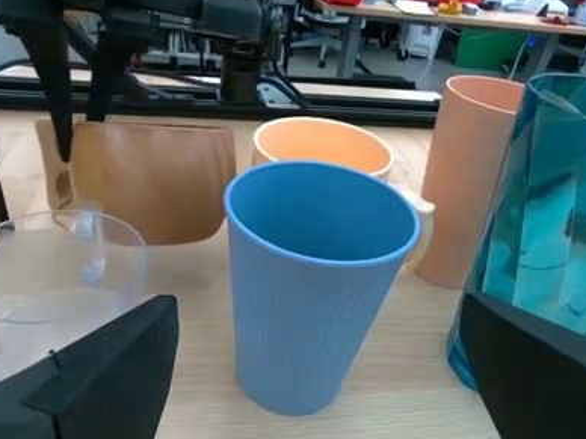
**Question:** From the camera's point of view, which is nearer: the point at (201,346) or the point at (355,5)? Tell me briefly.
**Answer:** Should be the point at (201,346).

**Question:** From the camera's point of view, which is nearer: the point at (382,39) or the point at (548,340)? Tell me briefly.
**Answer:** Should be the point at (548,340).

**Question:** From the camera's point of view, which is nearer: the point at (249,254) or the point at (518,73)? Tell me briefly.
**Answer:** Should be the point at (249,254).

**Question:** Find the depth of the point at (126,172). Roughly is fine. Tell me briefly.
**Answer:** 26 centimetres, roughly.

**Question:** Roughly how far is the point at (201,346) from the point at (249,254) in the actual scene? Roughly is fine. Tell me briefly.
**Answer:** Best guess: 11 centimetres.

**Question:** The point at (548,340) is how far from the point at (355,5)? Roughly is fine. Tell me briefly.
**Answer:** The distance is about 228 centimetres.

